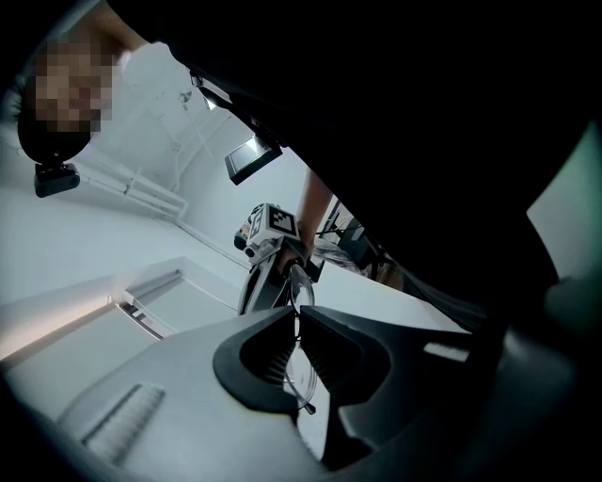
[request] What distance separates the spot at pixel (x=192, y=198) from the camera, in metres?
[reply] Roughly 2.499 metres.
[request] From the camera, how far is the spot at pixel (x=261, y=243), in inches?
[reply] Around 9.0 inches.
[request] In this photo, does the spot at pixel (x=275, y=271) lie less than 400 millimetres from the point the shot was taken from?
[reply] Yep
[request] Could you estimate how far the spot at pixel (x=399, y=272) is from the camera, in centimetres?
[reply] Roughly 105.1 centimetres.
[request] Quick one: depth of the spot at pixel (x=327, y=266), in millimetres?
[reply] It's roughly 833 millimetres from the lens.
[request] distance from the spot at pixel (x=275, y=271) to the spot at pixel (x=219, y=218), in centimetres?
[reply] 299.5 centimetres or so.
